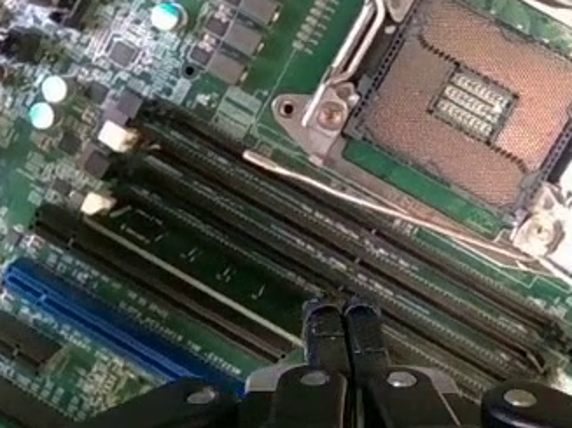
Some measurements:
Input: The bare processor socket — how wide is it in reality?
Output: I'd say 58 millimeters.
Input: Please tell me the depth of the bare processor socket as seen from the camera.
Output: The bare processor socket sits about 203 millimeters away.
